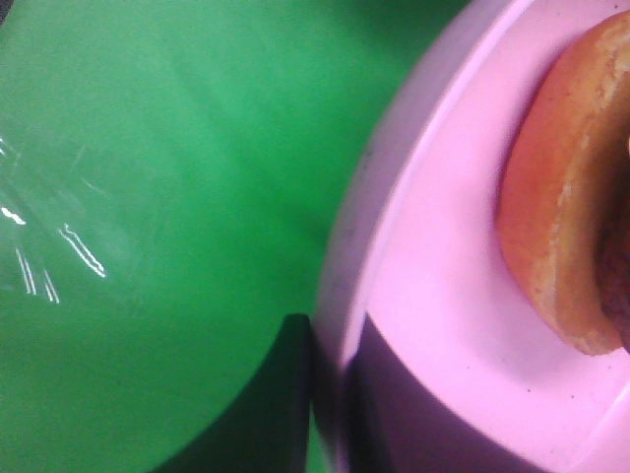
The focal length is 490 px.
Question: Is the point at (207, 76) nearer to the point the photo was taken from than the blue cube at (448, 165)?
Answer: I can't answer that: there isn't a blue cube in the photo.

